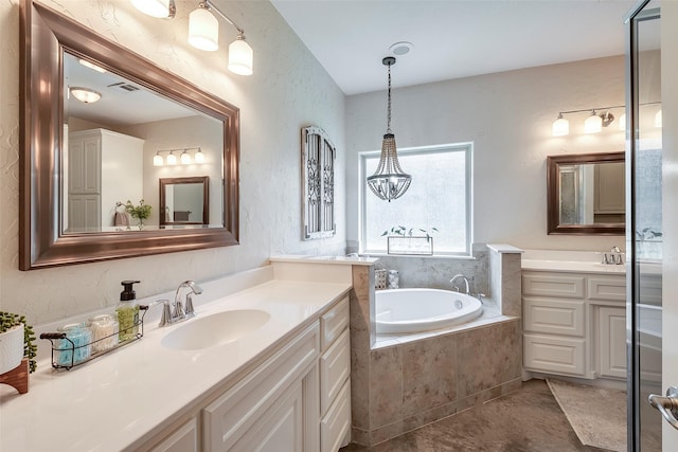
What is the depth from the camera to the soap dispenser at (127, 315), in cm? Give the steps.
Edge pixels: (127, 280), (127, 341)
True span parallel to the image plane ~ 19.8 cm
Apparent span = 341 - 280 = 61 px
Focal length ~ 300 px
Depth = focal length * true span / apparent span = 300 * 19.8 / 61 = 97.4 cm
